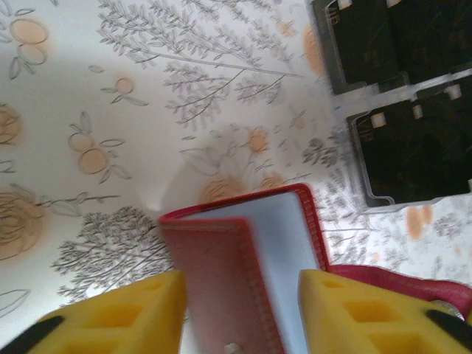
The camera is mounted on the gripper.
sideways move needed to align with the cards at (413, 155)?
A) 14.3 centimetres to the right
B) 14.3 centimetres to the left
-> A
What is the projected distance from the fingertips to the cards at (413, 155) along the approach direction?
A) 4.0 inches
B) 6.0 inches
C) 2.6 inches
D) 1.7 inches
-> B
